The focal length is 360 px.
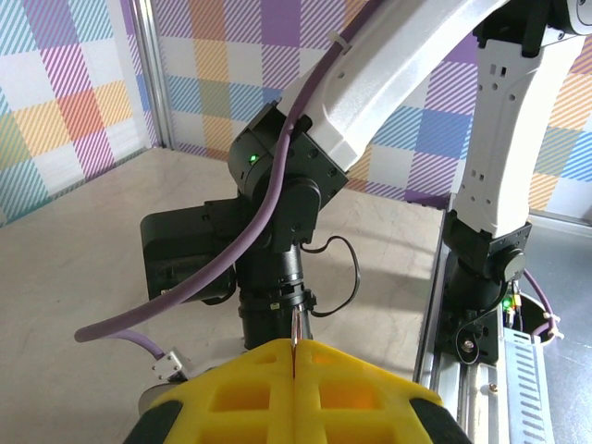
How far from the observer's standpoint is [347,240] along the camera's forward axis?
23.57 inches

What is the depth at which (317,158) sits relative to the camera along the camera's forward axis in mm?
239

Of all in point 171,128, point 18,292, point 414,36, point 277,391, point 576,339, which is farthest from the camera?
point 171,128

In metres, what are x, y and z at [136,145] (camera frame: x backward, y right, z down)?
(-0.923, -0.394, -0.198)

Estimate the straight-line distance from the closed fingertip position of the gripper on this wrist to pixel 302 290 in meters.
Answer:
0.199

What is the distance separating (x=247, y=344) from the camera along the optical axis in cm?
29.1

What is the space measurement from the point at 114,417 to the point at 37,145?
1.848 feet

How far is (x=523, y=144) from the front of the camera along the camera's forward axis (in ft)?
1.080

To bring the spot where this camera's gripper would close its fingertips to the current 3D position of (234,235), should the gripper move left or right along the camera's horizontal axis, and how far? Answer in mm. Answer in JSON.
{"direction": "left", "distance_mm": 40}

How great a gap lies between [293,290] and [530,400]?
0.312 meters

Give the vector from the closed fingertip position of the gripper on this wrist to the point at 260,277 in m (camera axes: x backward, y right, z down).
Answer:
(-0.178, -0.023, 0.005)

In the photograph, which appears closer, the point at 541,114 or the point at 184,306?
the point at 541,114

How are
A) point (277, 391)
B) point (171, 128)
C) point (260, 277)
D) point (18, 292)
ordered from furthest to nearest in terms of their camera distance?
point (171, 128)
point (18, 292)
point (260, 277)
point (277, 391)

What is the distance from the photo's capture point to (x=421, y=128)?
72.1 cm

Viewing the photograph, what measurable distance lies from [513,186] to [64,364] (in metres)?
0.525

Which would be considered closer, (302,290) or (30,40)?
(302,290)

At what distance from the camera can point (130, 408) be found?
1.228ft

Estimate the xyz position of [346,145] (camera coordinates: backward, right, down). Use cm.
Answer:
(-24.2, 3.7, -5.2)

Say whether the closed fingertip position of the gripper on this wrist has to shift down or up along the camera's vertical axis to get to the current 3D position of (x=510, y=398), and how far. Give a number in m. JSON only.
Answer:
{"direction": "down", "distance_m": 0.155}

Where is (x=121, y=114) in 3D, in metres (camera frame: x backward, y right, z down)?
(-0.857, -0.402, -0.259)

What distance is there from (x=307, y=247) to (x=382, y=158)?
1.015 feet

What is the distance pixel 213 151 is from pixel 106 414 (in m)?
0.716

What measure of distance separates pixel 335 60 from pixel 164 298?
0.596 ft

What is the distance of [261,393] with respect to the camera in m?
0.072

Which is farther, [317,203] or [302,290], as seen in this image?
[302,290]

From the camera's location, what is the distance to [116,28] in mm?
787

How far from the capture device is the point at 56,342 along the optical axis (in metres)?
0.438
